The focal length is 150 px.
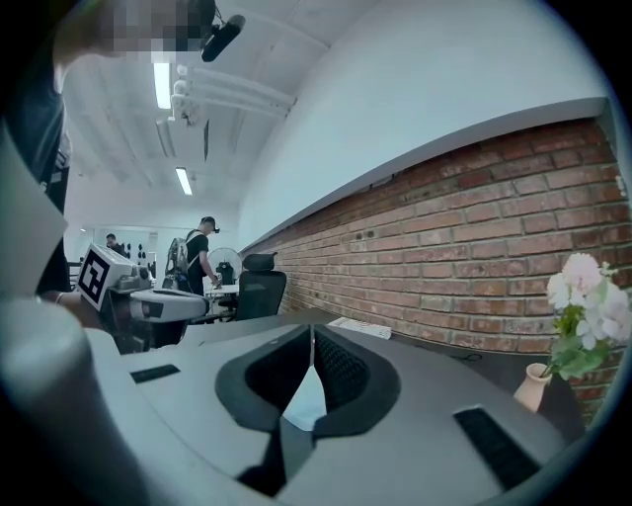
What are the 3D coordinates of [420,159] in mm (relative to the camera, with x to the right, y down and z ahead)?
(381, -334, 428)

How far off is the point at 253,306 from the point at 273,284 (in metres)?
0.267

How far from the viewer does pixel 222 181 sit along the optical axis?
3.257 m

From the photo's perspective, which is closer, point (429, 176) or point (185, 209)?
point (429, 176)

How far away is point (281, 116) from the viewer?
1.414 meters

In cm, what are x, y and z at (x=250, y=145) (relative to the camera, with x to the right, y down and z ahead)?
(-118.2, -192.3, 226.4)

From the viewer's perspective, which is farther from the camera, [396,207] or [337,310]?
[337,310]

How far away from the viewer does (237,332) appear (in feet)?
1.984

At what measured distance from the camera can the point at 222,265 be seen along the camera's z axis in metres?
3.590

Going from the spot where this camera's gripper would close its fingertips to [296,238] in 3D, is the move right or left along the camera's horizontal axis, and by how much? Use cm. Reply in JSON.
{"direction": "left", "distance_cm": 16.1}

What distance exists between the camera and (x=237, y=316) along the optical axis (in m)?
1.145

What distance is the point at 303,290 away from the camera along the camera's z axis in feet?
3.928

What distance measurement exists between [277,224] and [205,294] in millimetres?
1299

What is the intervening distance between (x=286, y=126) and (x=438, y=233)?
180.9 centimetres

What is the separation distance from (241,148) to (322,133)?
7.775ft

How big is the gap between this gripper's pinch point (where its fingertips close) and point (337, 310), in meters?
0.829

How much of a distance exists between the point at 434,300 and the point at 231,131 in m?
3.226

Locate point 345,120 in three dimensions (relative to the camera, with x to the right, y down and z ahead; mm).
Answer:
(158, -699, 637)

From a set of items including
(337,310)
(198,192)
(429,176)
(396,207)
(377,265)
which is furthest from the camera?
(198,192)

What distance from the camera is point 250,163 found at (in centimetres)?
276.7

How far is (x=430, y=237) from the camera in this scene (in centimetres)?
46.9

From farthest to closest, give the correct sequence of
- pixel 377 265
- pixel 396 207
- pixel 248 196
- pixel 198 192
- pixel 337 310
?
pixel 198 192 > pixel 248 196 > pixel 337 310 > pixel 377 265 > pixel 396 207

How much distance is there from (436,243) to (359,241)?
36.4cm

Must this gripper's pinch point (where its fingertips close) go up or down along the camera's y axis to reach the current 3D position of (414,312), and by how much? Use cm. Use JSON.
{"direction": "down", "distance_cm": 18.7}

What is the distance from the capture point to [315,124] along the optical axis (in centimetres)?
88.0

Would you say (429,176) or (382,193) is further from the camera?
(382,193)

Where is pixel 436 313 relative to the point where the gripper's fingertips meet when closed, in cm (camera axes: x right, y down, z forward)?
(44.4, 17.1, 32.2)
